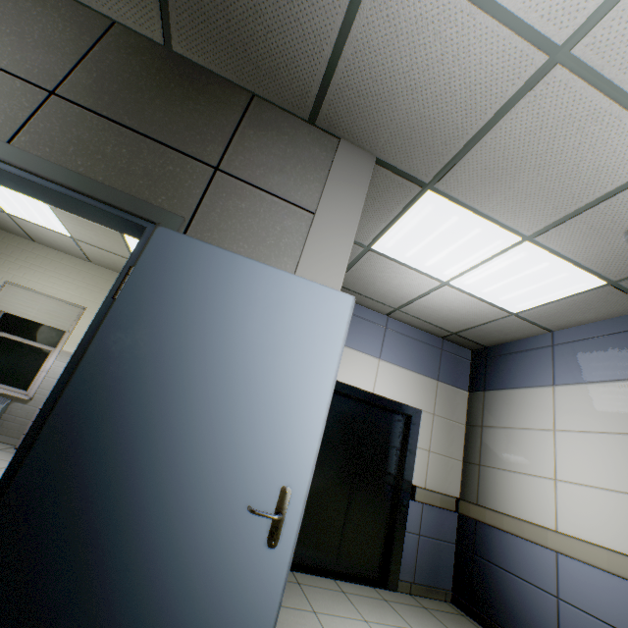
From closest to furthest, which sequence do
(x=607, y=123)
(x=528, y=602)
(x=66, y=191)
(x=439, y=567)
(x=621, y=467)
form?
(x=66, y=191) < (x=607, y=123) < (x=621, y=467) < (x=528, y=602) < (x=439, y=567)

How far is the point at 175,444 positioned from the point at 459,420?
4414 mm

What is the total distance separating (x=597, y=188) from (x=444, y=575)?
4.48m

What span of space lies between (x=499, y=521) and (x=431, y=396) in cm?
158

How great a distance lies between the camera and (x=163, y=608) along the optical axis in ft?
3.71

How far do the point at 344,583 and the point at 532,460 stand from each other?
2500 millimetres

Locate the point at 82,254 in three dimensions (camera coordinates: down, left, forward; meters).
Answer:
(-1.10, 4.29, 5.84)

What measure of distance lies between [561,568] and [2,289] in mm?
8716

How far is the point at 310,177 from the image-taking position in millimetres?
2111

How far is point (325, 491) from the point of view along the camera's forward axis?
12.6 feet

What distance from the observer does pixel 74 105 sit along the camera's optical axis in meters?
1.73

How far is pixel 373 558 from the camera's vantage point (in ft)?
12.5

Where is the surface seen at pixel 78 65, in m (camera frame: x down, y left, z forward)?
(-1.44, 1.36, 1.81)

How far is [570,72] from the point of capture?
1.59 metres

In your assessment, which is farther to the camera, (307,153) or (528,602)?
(528,602)

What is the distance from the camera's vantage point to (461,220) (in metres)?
2.65

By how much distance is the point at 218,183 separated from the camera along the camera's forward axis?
1.88m

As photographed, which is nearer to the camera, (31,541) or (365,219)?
(31,541)

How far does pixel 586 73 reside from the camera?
1.58 metres

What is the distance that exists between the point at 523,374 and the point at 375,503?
2523 mm

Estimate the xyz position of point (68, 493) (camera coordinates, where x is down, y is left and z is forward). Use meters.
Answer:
(0.67, 0.92, 1.17)

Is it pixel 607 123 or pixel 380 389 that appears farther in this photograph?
pixel 380 389

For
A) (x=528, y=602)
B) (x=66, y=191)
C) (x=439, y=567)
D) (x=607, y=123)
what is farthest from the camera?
(x=439, y=567)
